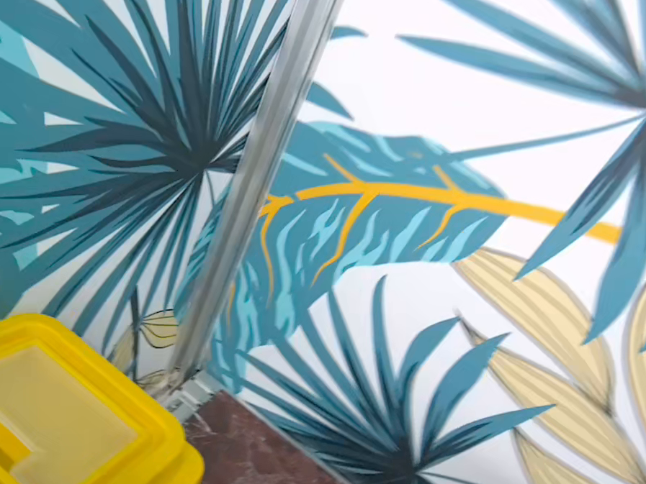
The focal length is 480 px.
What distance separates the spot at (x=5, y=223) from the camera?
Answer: 284 mm.
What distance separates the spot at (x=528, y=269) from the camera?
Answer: 492 mm.
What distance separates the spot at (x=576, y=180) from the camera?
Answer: 468 mm.
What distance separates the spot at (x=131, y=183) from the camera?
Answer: 381 mm.
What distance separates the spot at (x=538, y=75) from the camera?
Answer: 464 mm.
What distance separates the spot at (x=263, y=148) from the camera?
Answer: 532 mm.
